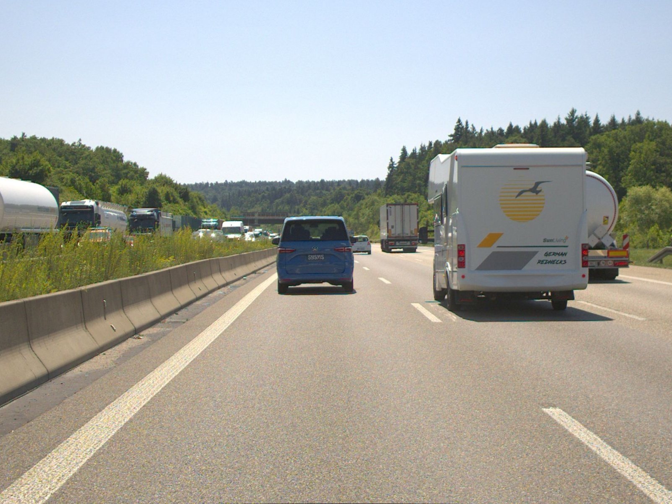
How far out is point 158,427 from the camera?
36.1ft

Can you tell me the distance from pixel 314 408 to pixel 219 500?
418cm

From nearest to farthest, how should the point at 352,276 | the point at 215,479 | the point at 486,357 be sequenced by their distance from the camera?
the point at 215,479, the point at 486,357, the point at 352,276

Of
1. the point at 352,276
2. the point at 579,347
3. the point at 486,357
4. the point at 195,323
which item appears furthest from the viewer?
the point at 352,276

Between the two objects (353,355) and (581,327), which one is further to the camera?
(581,327)

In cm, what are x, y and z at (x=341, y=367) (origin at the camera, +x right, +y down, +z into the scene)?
(6, 125, 1568)

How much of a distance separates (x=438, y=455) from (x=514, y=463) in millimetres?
539

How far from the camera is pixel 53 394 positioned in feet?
44.6

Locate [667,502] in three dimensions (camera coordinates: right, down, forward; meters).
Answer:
(1.85, 1.39, 8.05)

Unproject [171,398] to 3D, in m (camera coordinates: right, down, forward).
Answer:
(-1.49, 1.31, 12.98)

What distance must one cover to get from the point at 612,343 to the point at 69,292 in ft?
23.3

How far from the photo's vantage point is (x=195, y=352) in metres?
17.7

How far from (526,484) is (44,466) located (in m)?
3.04

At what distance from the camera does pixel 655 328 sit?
843 inches

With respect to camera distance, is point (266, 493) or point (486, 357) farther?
point (486, 357)

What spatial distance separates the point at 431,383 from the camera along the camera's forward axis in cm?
1413

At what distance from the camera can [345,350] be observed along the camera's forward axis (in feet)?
59.7

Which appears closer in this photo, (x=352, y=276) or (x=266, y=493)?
(x=266, y=493)

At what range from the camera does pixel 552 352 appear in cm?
1748

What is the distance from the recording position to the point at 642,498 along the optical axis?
8128 millimetres

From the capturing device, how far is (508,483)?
28.2ft

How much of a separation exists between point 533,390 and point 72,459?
207 inches

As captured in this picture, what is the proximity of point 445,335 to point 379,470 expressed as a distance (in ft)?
36.6
